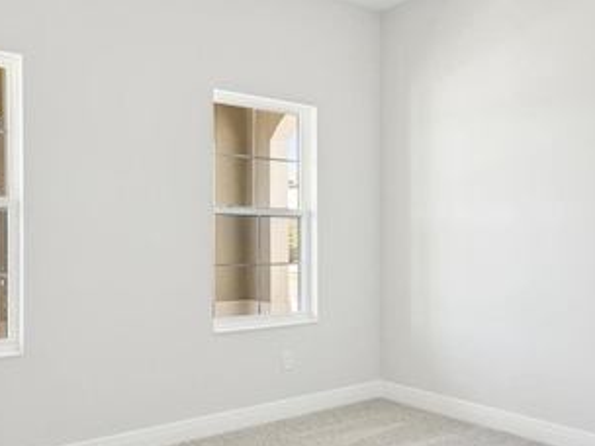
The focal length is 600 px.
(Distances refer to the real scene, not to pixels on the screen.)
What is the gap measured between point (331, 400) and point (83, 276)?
201cm

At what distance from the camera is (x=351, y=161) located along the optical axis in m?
4.41

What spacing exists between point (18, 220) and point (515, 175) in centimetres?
287

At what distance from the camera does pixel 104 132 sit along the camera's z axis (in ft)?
10.4

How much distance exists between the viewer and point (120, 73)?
323 centimetres

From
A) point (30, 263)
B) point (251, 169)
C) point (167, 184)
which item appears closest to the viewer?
point (30, 263)

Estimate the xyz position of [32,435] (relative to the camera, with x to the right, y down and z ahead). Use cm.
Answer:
(-133, 107, 287)

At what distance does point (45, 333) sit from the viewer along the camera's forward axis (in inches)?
115

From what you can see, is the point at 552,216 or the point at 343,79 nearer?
the point at 552,216

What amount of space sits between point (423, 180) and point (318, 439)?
1919 millimetres

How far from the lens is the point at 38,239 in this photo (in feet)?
9.57

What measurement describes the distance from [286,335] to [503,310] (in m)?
1.38

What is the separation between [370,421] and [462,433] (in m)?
0.57

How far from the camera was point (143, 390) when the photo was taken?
328cm

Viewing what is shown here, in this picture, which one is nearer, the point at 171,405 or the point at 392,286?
the point at 171,405

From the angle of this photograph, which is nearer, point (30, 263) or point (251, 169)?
point (30, 263)

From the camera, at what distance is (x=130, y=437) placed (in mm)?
3200

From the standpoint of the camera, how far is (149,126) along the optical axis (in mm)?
3342

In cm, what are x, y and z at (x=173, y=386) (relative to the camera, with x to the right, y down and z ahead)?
(-73, 95, 340)

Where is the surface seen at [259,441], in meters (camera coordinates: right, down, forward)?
(-0.23, 1.28, 3.46)

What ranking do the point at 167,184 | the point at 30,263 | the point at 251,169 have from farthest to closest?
the point at 251,169 → the point at 167,184 → the point at 30,263

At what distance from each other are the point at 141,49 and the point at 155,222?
966 mm

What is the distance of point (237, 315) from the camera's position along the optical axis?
4012 mm
